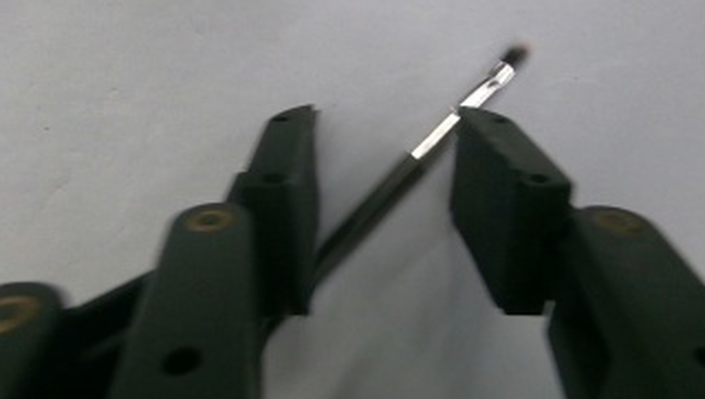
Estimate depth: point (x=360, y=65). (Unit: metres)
Maybe 0.109 metres.
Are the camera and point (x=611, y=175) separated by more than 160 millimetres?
No
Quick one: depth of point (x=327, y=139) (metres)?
0.109 metres or so.
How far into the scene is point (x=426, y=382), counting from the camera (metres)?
About 0.110 metres from the camera.
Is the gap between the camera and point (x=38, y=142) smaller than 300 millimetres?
Yes
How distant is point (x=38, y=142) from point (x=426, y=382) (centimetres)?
Roughly 10.4 centimetres in a straight line.
